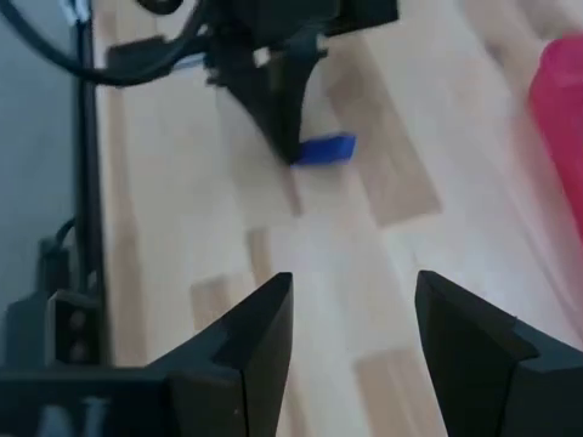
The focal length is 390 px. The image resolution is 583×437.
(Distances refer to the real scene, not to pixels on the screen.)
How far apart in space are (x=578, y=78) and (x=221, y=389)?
13.56 inches

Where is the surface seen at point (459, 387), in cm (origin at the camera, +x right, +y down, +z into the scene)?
(3.4, 3.4, 7.7)

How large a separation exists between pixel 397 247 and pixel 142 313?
0.177 metres

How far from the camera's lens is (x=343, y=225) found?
273 mm

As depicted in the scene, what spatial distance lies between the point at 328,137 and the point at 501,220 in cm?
13.6

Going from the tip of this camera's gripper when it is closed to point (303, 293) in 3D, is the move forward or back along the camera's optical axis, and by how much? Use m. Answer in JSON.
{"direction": "forward", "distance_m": 0.150}

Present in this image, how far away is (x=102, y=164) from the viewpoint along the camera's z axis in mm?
326

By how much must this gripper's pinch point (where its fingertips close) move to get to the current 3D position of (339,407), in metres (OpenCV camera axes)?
(0.013, 0.093, 0.122)

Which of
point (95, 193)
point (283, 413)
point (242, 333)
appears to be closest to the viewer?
point (242, 333)

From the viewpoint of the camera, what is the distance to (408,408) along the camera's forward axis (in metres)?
0.226

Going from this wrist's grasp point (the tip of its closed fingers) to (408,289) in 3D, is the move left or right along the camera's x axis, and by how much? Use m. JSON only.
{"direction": "right", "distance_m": 0.060}

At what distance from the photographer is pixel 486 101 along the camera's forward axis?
299mm

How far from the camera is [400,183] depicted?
0.922 ft

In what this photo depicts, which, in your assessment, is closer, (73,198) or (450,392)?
(450,392)

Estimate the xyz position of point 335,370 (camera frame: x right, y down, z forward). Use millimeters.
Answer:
(27, 93, 238)

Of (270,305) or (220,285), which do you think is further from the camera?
(220,285)

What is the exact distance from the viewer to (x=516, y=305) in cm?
23.8

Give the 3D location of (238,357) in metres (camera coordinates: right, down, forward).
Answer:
(-0.008, 0.022, 0.062)

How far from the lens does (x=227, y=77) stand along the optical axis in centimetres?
24.6

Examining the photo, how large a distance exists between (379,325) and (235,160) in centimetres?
16.3

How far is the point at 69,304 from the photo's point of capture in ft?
0.754

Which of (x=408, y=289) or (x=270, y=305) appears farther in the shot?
(x=408, y=289)

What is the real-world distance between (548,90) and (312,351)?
24.1cm

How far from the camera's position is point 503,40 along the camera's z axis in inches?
12.69

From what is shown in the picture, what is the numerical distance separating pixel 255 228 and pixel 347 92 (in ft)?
0.453

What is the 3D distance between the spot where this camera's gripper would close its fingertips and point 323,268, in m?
0.155

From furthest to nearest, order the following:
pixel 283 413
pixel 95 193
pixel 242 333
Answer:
1. pixel 95 193
2. pixel 283 413
3. pixel 242 333
